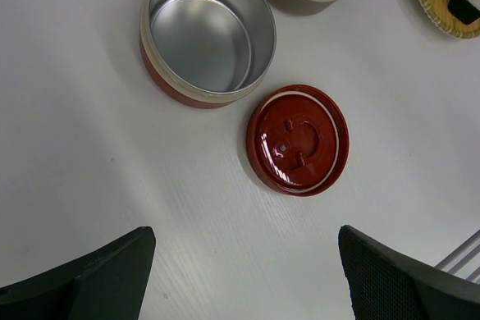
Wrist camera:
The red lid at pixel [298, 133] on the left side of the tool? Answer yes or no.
no
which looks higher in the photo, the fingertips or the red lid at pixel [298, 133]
the red lid at pixel [298, 133]
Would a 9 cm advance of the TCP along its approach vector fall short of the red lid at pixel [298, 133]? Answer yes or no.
yes
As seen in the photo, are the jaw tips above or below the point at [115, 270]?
above
